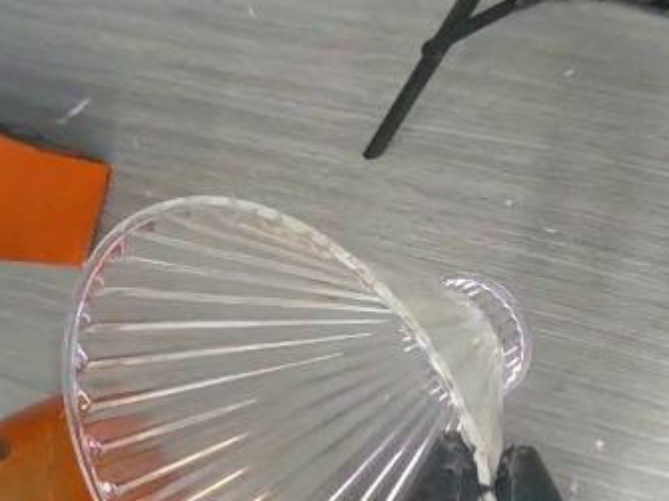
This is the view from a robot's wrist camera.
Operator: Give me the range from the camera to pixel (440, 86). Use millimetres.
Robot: 380
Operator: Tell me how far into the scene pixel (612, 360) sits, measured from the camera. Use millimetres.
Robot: 340
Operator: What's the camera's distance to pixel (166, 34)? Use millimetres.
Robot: 450
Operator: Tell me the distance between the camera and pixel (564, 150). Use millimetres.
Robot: 352
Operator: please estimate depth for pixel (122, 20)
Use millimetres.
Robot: 463
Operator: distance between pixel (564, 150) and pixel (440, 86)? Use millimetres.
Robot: 62
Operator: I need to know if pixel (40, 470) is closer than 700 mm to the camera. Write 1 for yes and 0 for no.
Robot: 1
